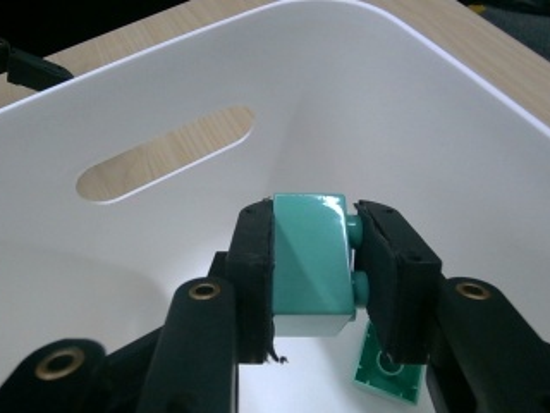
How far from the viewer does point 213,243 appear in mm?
235

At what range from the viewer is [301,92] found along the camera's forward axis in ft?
0.565

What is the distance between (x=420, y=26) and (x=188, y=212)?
29.6cm

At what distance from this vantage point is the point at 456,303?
65 mm

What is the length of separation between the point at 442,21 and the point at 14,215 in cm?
38.1

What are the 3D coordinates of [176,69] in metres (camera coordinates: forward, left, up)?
(0.138, 0.036, 0.050)

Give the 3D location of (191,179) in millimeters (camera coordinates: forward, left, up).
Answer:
(187, 41, 13)

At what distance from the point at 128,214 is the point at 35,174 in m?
0.048

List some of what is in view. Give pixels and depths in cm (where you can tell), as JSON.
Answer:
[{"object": "teal block", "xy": [310, 258], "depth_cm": 9.4}, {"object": "white bin", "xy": [521, 155], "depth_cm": 10.9}, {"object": "green block", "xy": [387, 369]}]

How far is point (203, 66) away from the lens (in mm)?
142

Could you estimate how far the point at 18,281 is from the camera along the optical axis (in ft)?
0.496

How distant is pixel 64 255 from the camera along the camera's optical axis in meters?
0.173

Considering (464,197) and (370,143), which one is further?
(370,143)

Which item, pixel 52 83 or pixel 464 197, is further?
pixel 52 83

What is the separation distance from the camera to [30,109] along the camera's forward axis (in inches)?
4.87

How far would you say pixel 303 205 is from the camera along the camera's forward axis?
0.103 meters

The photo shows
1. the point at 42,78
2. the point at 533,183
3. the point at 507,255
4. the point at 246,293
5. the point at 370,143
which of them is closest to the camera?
the point at 246,293

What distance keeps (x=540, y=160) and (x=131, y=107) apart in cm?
13.6
